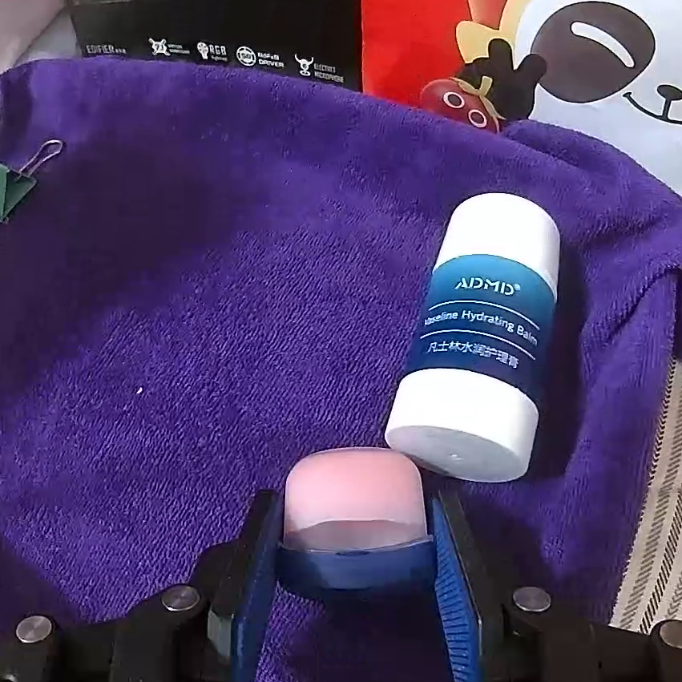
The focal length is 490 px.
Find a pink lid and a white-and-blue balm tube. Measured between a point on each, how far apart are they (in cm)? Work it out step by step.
Pink lid: pixel (353, 525), depth ~ 10.5 cm
White-and-blue balm tube: pixel (479, 341), depth ~ 10.9 cm
Offset across the image ~ 5.0 cm
Depth offset = 10.9 - 10.5 = 0.4 cm
Total distance = sqrt(offset across the image**2 + depth offset**2) = sqrt(5.0**2 + 0.4**2) = 5.0 cm
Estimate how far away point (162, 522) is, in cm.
12.5
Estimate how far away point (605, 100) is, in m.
0.127
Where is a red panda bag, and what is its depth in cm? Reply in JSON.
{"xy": [667, 20], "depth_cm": 9.4}
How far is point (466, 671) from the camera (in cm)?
6.7
